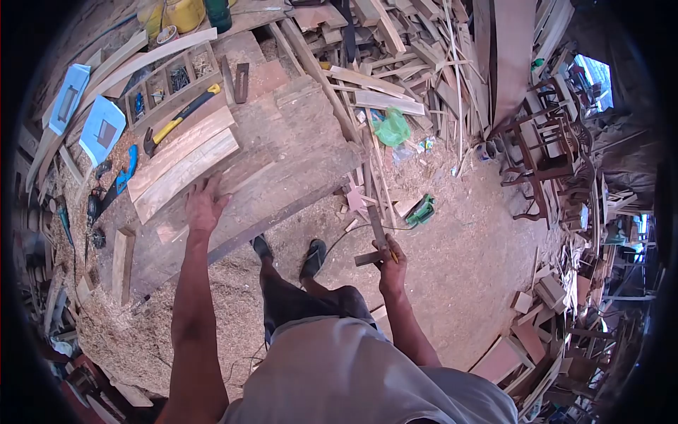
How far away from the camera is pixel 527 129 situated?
4.327 feet

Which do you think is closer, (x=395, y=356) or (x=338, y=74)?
(x=395, y=356)

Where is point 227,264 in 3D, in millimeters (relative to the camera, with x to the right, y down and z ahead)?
(-731, 322, 1217)

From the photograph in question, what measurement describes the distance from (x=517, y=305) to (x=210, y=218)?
2868 millimetres

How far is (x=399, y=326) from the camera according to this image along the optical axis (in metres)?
0.442

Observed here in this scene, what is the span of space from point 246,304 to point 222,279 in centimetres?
23.0

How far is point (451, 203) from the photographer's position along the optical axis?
1.637 meters

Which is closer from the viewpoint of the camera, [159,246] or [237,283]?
[159,246]

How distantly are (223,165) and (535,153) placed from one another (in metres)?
2.251

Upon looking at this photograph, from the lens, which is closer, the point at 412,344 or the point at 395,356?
the point at 395,356

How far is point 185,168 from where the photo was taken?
1.605 ft

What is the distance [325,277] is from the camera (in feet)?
4.647

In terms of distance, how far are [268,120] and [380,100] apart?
0.745 metres

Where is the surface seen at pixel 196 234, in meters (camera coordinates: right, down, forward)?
(-0.325, 0.046, 0.402)

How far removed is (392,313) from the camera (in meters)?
0.473

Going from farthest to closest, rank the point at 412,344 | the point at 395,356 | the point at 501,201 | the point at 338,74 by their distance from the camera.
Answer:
the point at 501,201
the point at 338,74
the point at 412,344
the point at 395,356

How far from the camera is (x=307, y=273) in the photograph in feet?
4.290

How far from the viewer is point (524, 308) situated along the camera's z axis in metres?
1.656

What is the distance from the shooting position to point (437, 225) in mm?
1616

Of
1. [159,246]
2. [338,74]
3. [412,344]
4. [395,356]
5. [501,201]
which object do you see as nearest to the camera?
[395,356]

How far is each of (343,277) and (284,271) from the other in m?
0.406

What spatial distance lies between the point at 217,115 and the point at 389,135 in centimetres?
98.4

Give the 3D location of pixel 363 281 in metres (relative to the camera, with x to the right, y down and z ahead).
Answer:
(0.149, 0.481, 1.477)
